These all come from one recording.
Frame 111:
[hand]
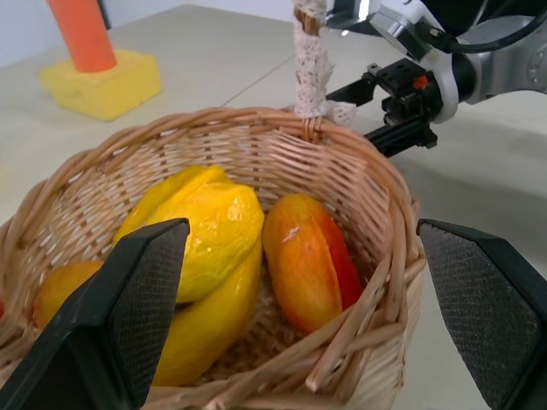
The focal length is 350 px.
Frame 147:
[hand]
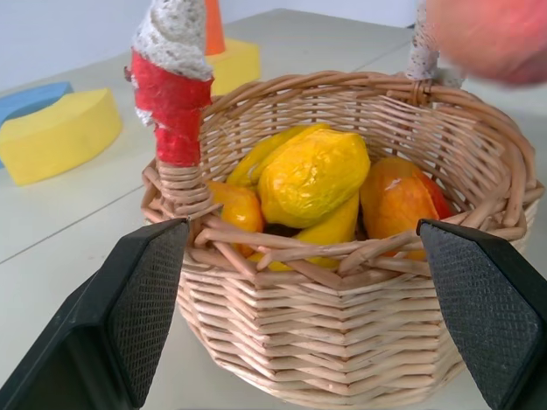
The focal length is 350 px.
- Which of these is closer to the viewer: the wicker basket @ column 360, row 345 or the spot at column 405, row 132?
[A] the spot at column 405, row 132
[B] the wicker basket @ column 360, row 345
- B
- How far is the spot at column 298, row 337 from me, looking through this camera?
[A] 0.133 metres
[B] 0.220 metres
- A
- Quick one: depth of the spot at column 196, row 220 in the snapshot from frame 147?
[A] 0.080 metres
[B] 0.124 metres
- B
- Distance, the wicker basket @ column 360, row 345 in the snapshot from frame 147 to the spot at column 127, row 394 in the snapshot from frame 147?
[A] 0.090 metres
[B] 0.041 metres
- A
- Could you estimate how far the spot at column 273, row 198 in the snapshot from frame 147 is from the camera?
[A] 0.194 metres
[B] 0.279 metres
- A
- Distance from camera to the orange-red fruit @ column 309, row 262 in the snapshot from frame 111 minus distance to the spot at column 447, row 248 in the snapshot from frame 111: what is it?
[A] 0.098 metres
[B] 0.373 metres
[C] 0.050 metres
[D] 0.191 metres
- A
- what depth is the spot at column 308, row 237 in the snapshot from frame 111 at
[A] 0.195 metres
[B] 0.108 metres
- A
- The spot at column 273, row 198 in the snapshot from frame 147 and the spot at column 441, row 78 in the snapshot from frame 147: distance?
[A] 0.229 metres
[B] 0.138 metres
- B
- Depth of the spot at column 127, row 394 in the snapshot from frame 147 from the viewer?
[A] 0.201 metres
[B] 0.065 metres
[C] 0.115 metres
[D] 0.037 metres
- B
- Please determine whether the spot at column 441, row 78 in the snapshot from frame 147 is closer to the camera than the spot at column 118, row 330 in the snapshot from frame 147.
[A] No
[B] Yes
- A
